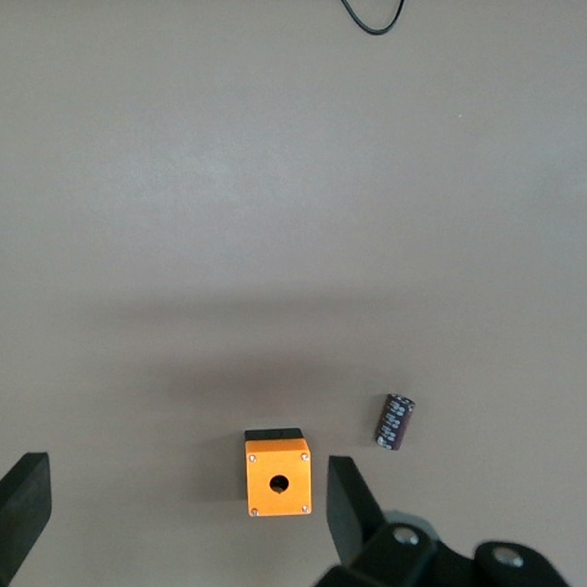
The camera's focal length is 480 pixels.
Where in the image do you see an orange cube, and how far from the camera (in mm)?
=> (278, 481), 543mm
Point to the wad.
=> not visible
